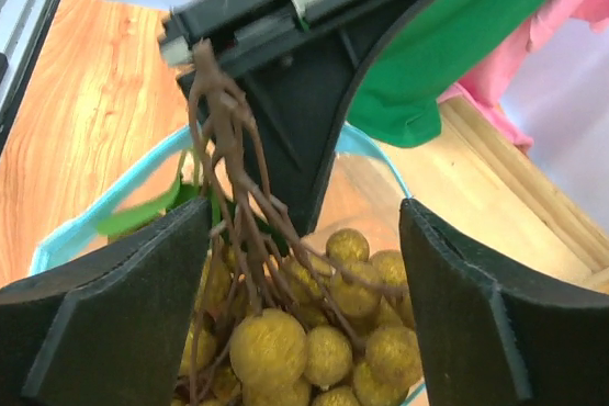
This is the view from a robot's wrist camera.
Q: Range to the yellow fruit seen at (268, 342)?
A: 5.7 inches.
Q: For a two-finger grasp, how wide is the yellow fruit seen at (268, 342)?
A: 1.0 inches.
